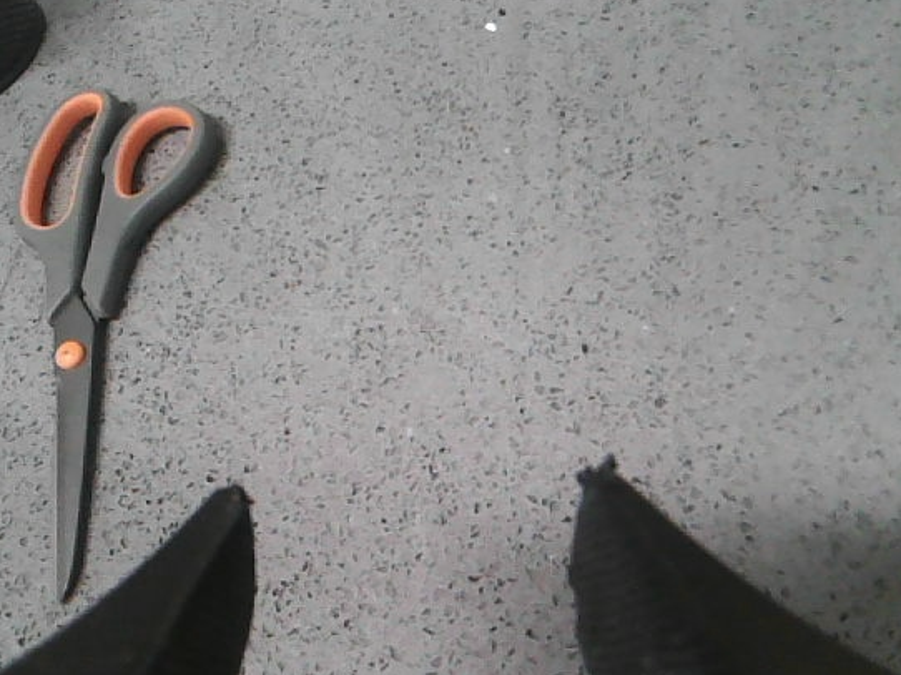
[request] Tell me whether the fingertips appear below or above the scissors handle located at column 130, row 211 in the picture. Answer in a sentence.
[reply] In the picture, the fingertips are below the scissors handle located at column 130, row 211.
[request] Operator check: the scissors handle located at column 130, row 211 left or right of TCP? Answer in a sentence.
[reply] It's left for the scissors handle located at column 130, row 211.
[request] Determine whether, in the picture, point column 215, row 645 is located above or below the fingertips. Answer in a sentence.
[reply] In the picture, point column 215, row 645 is below the fingertips.
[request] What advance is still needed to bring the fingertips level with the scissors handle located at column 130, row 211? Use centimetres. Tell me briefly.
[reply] About 20.1 cm along the axis.
